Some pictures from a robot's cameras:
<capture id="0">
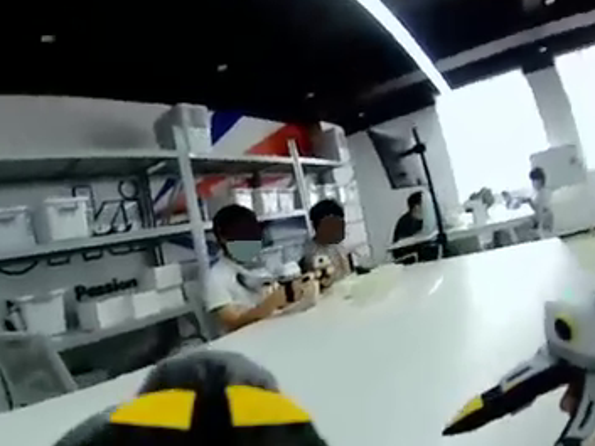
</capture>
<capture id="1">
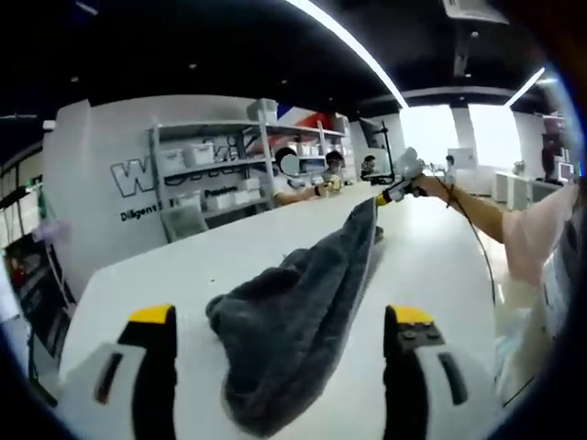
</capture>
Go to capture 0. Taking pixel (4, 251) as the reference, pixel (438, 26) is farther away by two hundred thirty-four centimetres.
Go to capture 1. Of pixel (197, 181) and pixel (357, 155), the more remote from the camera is pixel (357, 155).
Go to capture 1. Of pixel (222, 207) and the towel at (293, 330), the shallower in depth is the towel at (293, 330).
